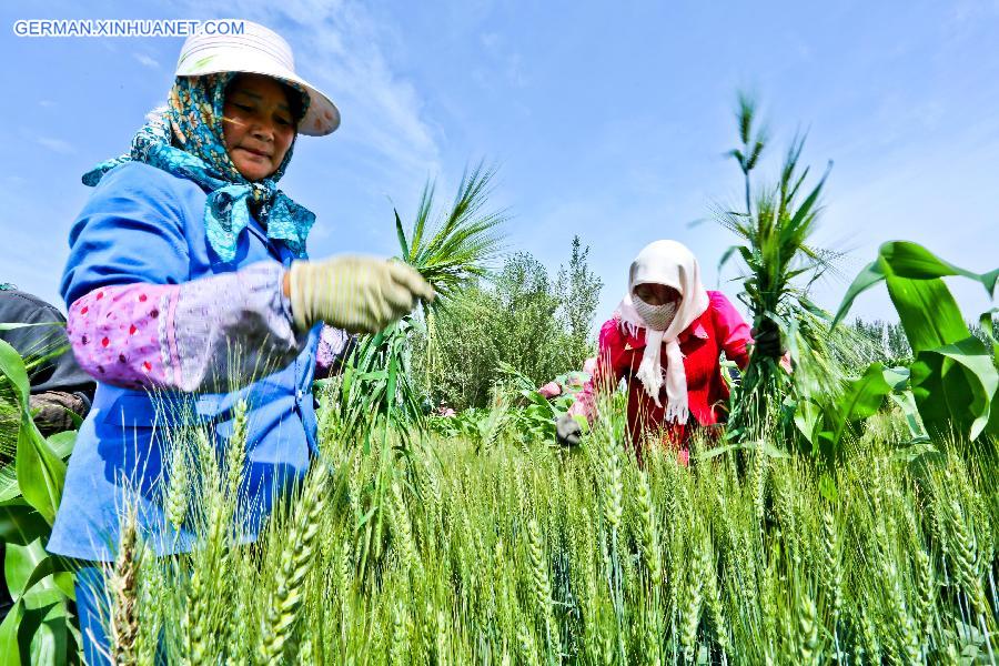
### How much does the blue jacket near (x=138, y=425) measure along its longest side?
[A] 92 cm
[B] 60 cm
[B] 60 cm

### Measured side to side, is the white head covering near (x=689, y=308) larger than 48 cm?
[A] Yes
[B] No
[B] No

